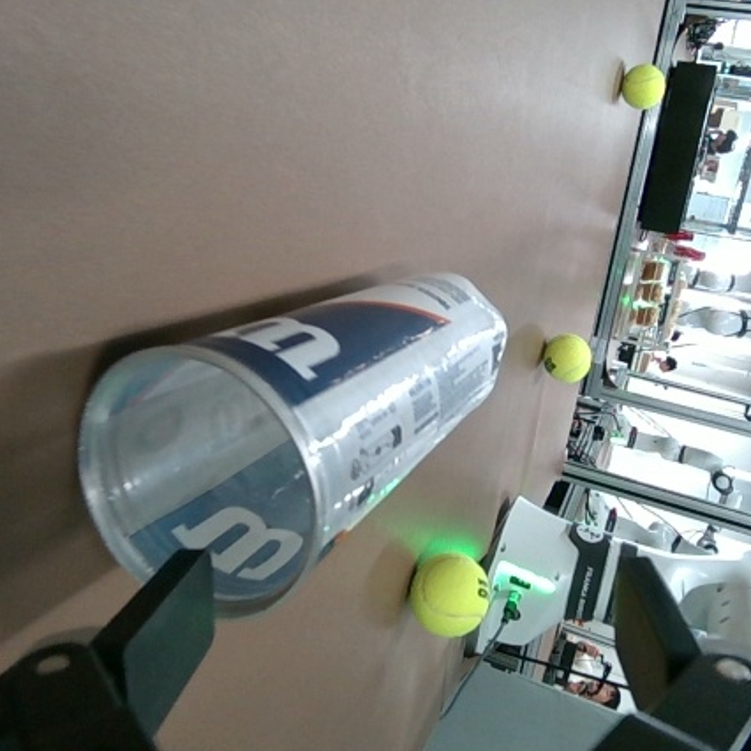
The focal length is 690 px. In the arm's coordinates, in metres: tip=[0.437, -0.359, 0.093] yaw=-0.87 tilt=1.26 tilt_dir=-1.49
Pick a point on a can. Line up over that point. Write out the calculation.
Can: at (297, 432)
Where the gripper would land: (108, 485)
Gap right in the image ≈ 0.023 m
Gap up in the image ≈ 0.017 m
Image right, in the arm's axes = (cos(yaw), sin(yaw)) = (cos(-0.87), sin(-0.87)) = (0.645, -0.764)
Image up, in the arm's axes = (-sin(yaw), cos(yaw)) = (0.764, 0.645)
Move = gap right × image right + gap up × image up = 0.023 × (0.645, -0.764) + 0.017 × (0.764, 0.645) = (0.028, -0.007) m
Goal = tip + move = (0.437, -0.359) + (0.028, -0.007) = (0.465, -0.366) m
Length of the move = √(0.028² + (-0.007)²) = 0.029 m
Lined up already (within 0.02 m)? 0.029 ≥ 0.02, so no
